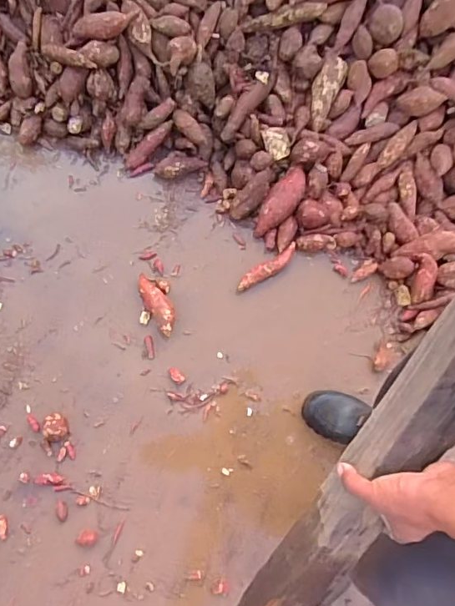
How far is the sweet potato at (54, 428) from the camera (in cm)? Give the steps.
Edge pixels: (55, 412), (55, 443)
Actual size ≈ 7.3 cm
Size in the image = 443 − 412 = 31 px
Focal length ≈ 490 px
Depth = focal length × actual size ÷ size in the image = 490 × 7.3 ÷ 31 = 115.4 cm
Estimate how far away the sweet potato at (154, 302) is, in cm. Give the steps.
Edge pixels: (145, 275), (167, 337)
Actual size ≈ 17.3 cm
Size in the image = √((167 − 145)² + (337 − 275)²) = 66 px
Depth = focal length × actual size ÷ size in the image = 490 × 17.3 ÷ 66 = 128.4 cm
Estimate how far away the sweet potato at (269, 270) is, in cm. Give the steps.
Edge pixels: (236, 289), (295, 250)
Actual size ≈ 19.0 cm
Size in the image = √((295 − 236)² + (289 − 250)²) = 71 px
Depth = focal length × actual size ÷ size in the image = 490 × 19.0 ÷ 71 = 131.1 cm
